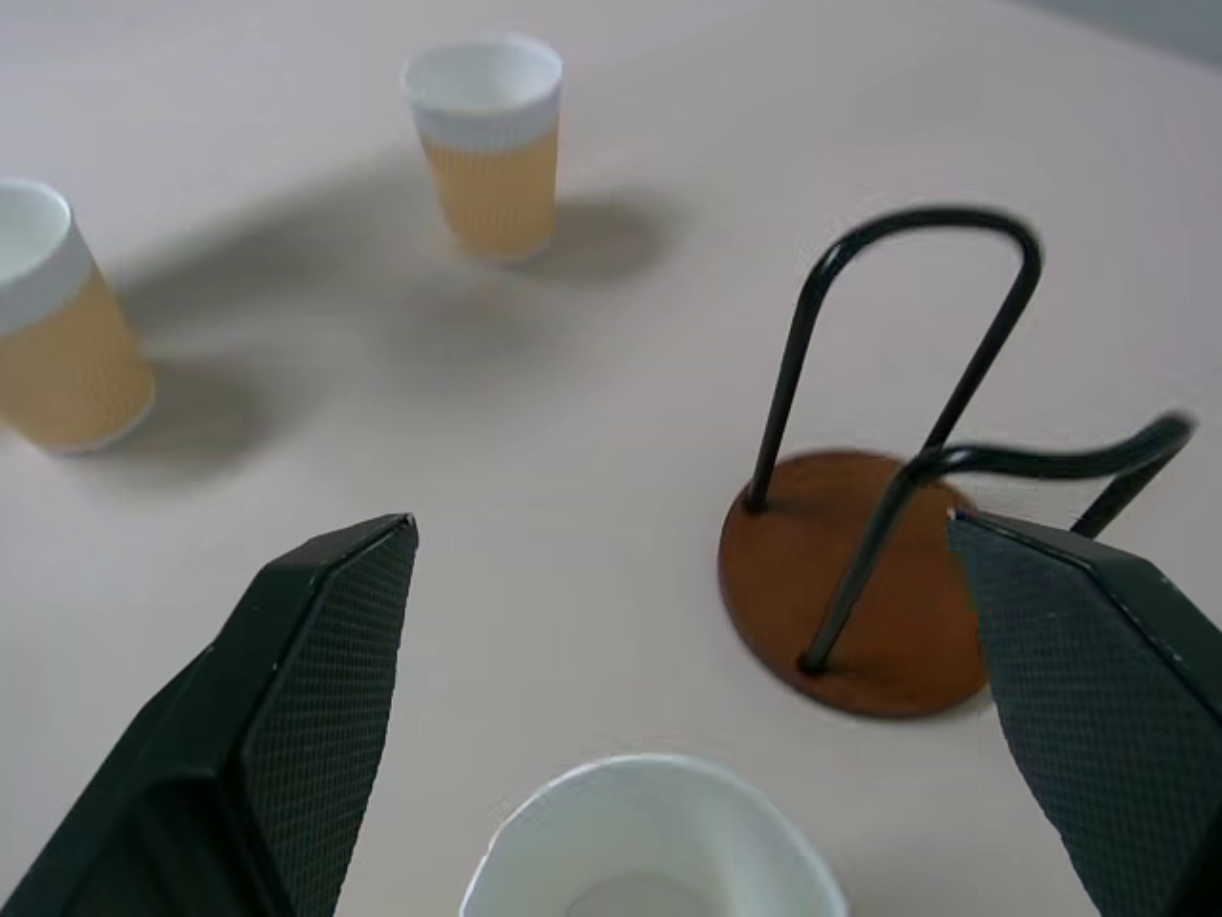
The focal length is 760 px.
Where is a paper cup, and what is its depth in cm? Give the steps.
Location: (79, 390)
Opposite edges: (77, 228), (77, 449)
Apparent span = 449 − 228 = 221 px
True span ≈ 8.7 cm
Distance = focal length × true span / apparent span = 760 × 8.7 / 221 = 29.9 cm
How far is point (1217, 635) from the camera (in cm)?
6.6
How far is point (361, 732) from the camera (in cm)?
7.9
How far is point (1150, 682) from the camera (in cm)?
6.5
